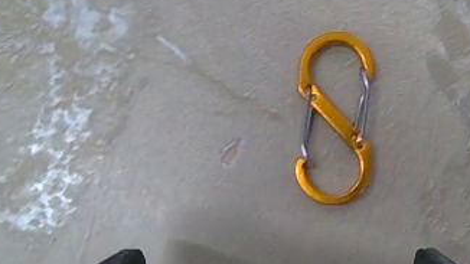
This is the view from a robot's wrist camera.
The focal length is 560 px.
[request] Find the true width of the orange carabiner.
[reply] Roughly 0.019 metres.
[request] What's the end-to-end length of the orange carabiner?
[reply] Roughly 0.051 metres.
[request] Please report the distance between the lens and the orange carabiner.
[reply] Roughly 0.167 metres.
